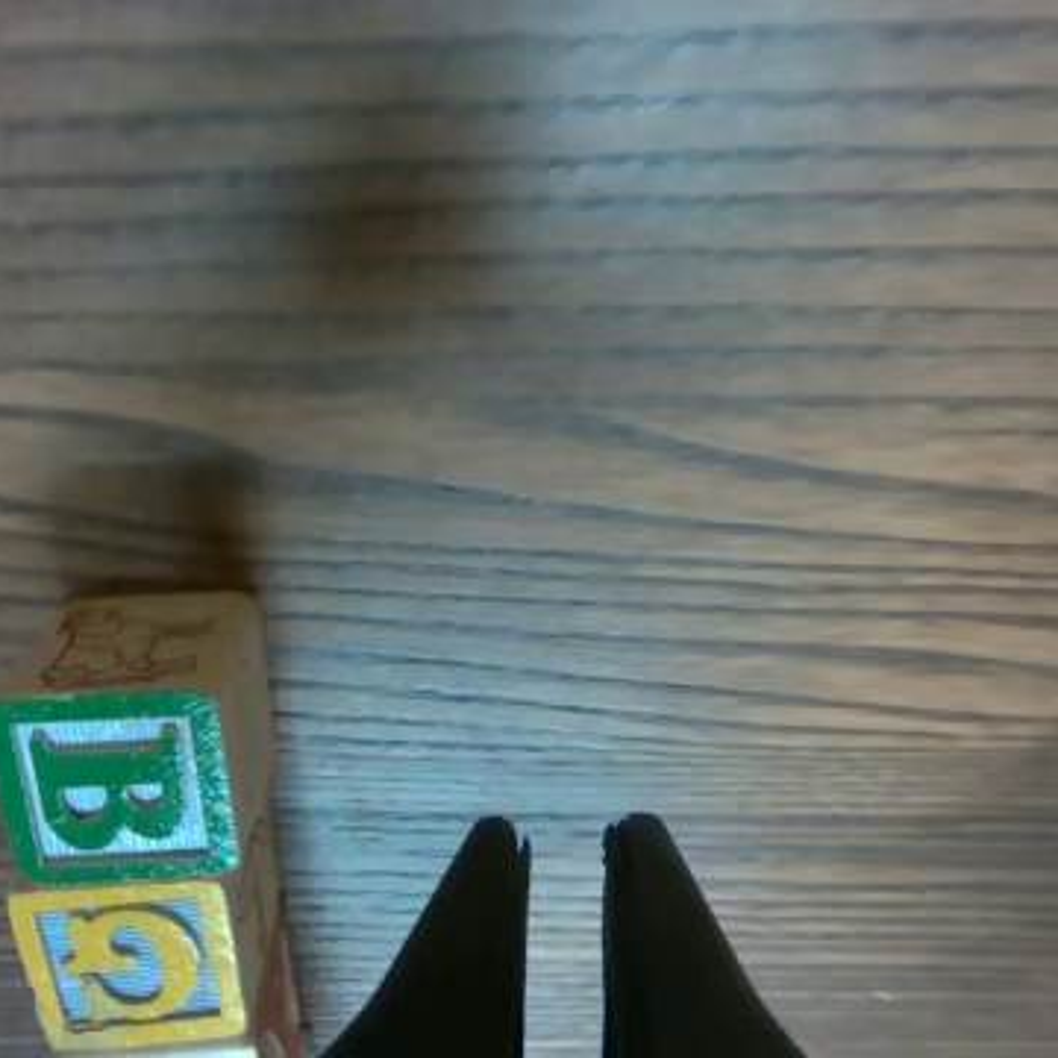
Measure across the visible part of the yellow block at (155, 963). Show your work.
Real size ≈ 2.9 cm
Opposite edges: (29, 973), (234, 958)
Size in the image = √((234 - 29)² + (973 - 958)²) = 206 px
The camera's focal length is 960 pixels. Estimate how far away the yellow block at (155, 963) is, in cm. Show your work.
Distance from the camera = focal length × real size / size in the image = 960 × 2.9 / 206 = 13.5 cm
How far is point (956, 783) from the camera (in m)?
0.176
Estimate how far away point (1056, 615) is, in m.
0.166
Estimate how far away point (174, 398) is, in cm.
13.8
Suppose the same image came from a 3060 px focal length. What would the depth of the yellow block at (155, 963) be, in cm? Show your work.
Distance from the camera = focal length × real size / size in the image = 3060 × 2.9 / 206 = 43.1 cm
